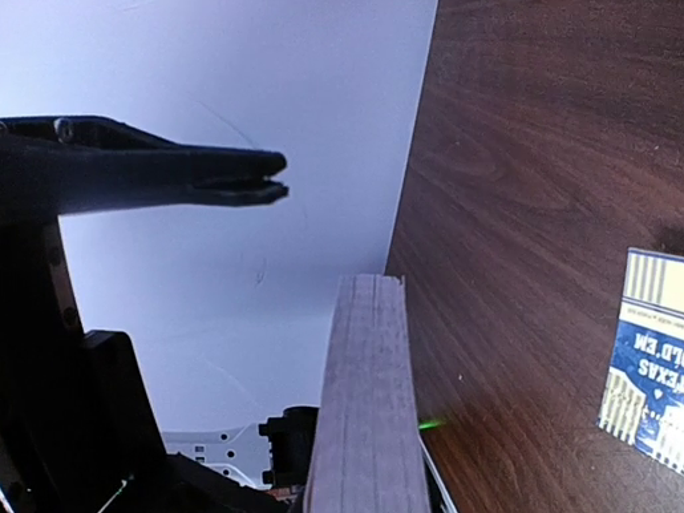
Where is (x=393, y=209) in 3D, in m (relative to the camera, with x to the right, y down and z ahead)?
(0.063, -0.058, 0.547)

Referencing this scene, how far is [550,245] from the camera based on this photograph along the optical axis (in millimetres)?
263

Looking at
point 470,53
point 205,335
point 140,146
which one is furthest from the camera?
point 205,335

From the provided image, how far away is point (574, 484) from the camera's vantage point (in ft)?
0.722

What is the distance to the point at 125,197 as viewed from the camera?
0.067m

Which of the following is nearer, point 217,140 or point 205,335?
point 217,140

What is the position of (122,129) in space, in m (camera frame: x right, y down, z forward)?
(-0.054, -0.031, 0.100)

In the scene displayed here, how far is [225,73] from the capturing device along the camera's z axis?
0.453 meters

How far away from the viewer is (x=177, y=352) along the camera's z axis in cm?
60.7

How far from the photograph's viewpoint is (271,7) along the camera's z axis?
1.391 feet

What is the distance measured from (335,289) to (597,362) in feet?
1.329

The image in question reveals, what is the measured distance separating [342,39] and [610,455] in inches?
17.59

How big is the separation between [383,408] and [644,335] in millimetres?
162

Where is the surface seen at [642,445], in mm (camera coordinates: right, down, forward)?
(136, 86, 160)

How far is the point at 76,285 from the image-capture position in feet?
1.732

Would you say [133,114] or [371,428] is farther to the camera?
[133,114]

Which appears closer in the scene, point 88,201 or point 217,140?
point 88,201

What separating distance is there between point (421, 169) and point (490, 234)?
0.143 metres

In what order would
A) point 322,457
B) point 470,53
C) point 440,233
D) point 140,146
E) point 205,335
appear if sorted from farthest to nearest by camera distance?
1. point 205,335
2. point 440,233
3. point 470,53
4. point 140,146
5. point 322,457

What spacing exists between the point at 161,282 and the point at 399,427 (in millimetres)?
541

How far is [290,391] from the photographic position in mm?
671

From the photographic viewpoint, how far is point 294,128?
48.9 cm

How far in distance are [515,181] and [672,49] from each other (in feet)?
0.489
